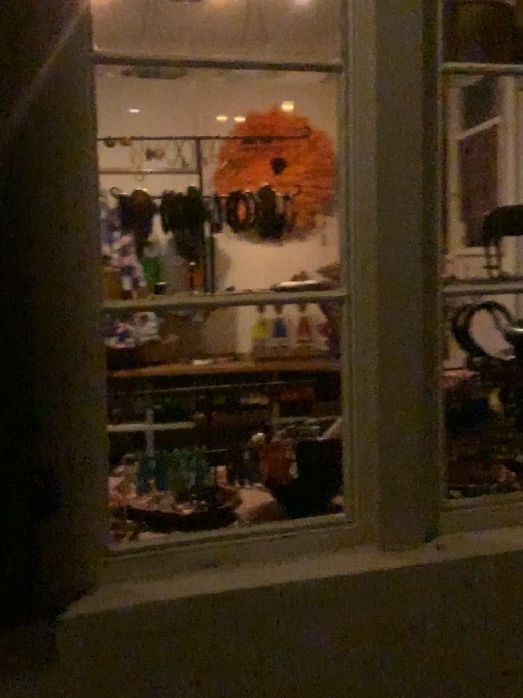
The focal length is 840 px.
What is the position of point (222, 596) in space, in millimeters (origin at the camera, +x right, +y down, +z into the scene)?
(-74, 467, 1639)

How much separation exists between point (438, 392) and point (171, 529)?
636 millimetres

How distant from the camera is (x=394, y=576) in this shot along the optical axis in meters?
1.74

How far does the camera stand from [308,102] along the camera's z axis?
4596mm

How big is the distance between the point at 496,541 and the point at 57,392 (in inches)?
37.8

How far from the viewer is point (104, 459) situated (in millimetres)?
1635

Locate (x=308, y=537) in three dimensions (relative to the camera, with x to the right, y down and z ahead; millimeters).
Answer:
(96, 385, 1764)

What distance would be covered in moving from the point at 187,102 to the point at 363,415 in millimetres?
3197

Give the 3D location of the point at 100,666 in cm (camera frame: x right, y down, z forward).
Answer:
(-29, 58, 158)

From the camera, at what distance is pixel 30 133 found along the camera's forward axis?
56.3 inches

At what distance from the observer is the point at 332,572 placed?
170cm

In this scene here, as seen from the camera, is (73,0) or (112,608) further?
(112,608)

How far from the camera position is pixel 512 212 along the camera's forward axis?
197 centimetres

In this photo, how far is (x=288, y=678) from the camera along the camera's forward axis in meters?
1.69

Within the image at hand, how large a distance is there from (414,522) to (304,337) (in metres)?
2.84

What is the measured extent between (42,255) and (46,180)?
0.13m

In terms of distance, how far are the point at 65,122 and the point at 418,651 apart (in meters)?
1.25

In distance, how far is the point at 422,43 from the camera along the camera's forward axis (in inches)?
66.5

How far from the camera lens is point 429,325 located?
70.2 inches
